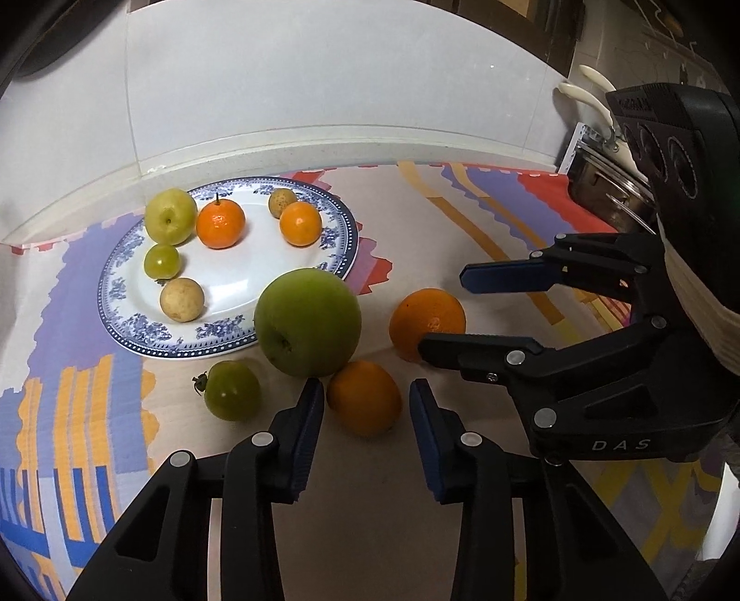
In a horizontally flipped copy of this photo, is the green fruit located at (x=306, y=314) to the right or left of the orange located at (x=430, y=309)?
Right.
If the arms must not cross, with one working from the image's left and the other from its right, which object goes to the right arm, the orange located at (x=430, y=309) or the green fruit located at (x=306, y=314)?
The orange.
